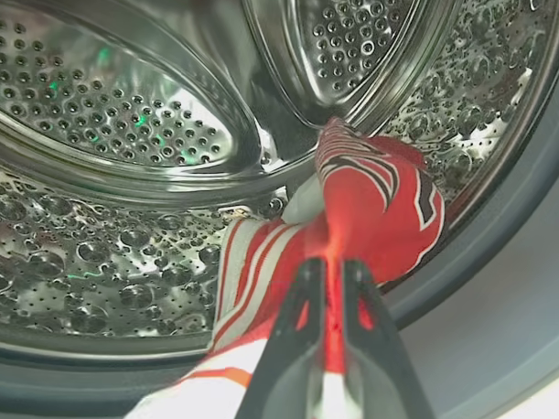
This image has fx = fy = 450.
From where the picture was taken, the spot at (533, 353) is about 16 centimetres away.
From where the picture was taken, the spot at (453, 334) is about 19 centimetres away.
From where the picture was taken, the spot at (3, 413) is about 20 centimetres away.
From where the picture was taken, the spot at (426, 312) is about 21 centimetres away.
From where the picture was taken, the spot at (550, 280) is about 16 centimetres away.
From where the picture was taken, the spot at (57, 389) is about 22 centimetres away.
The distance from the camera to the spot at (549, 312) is 15 centimetres.
